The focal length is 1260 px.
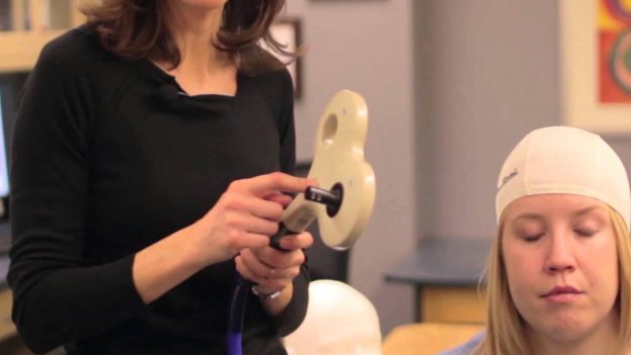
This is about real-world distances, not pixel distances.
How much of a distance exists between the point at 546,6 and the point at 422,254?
983 millimetres

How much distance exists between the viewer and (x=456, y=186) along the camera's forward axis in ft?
14.8

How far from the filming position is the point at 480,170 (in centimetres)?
448

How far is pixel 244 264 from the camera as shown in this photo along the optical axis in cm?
126

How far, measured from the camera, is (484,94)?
4.45 meters

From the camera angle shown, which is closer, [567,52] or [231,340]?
[231,340]

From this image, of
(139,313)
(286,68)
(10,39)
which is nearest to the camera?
(139,313)

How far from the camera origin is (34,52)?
4.02 metres

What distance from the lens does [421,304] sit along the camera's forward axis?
3897mm

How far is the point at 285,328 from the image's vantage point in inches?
55.4

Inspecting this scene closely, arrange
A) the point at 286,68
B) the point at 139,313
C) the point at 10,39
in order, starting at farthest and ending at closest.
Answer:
1. the point at 10,39
2. the point at 286,68
3. the point at 139,313

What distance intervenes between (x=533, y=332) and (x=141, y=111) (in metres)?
0.51

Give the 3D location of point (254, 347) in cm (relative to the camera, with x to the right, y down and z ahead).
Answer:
(-7, 18, 137)

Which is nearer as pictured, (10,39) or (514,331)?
(514,331)

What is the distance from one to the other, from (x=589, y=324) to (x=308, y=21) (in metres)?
3.05

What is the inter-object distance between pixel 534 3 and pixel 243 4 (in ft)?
10.0

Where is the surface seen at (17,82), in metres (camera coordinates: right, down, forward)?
(-0.93, -0.30, 3.99)

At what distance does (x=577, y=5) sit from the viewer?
433 centimetres

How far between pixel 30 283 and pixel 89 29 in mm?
273

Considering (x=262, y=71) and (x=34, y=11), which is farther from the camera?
(x=34, y=11)

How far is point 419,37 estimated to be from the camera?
4425 millimetres

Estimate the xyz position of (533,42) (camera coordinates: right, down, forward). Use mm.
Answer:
(766, -474, 4389)

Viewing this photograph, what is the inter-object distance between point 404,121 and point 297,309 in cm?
288
